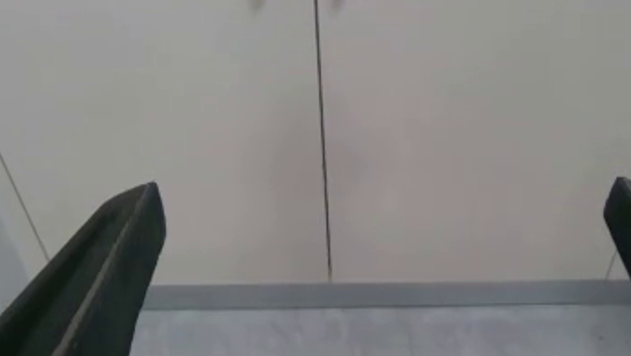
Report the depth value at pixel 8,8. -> 672 mm
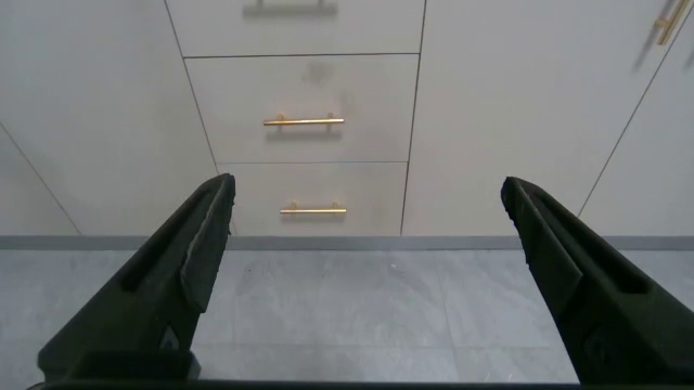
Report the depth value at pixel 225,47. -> 595 mm
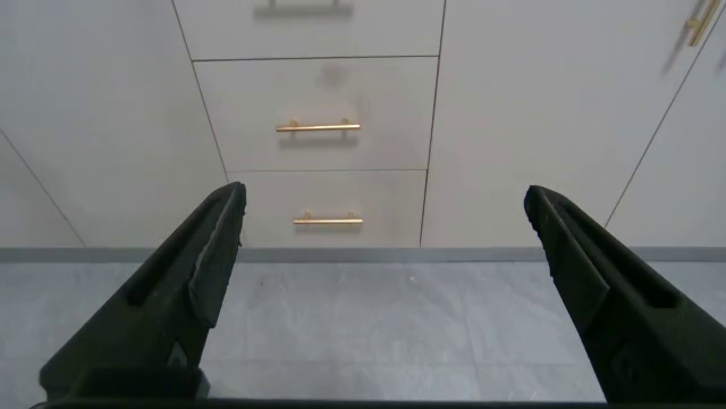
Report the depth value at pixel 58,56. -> 612 mm
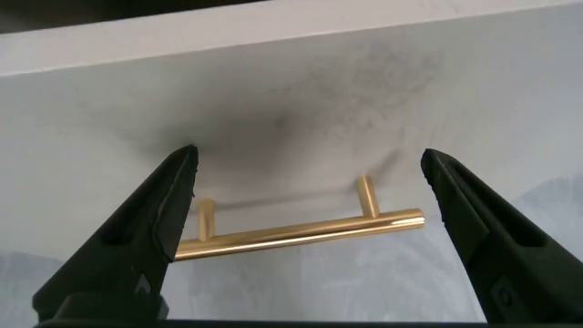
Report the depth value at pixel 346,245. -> 618 mm
